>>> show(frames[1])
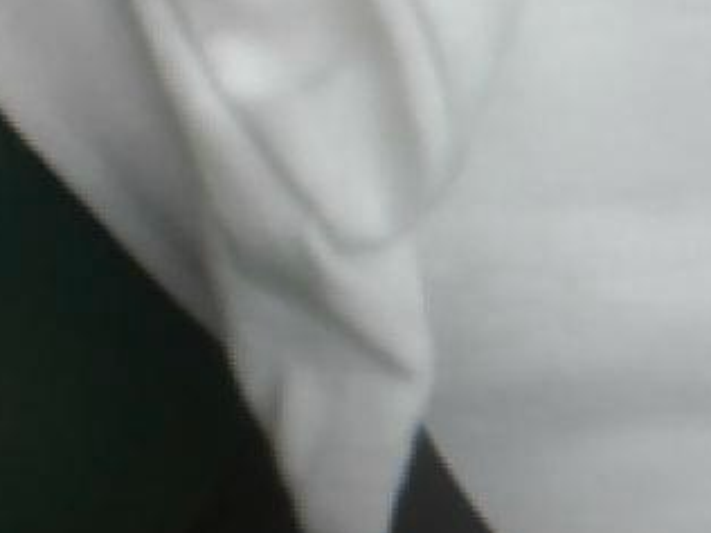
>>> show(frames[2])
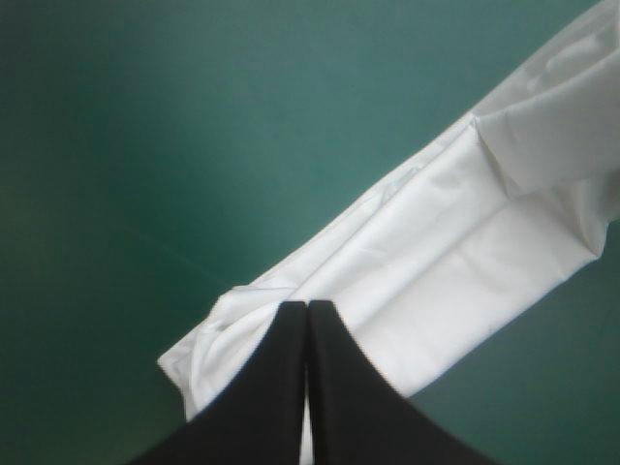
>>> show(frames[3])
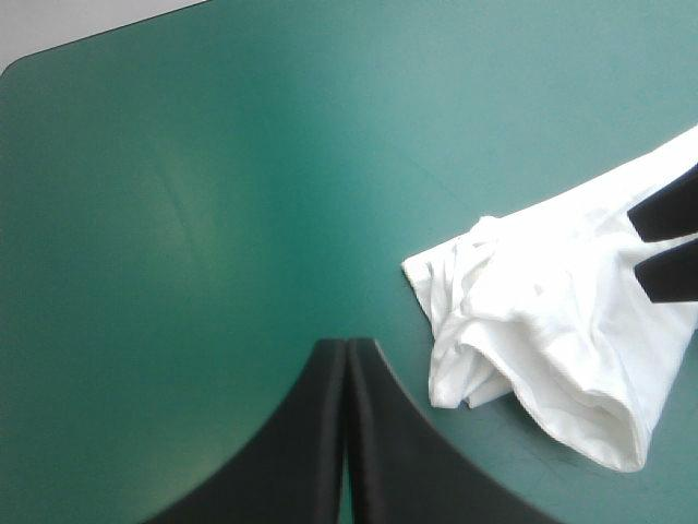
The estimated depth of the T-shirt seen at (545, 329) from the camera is 36.8 centimetres.
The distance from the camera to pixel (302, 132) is 48.5 centimetres.
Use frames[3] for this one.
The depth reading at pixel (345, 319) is 42.0 centimetres.
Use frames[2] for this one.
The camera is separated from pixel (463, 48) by 38.1 centimetres.
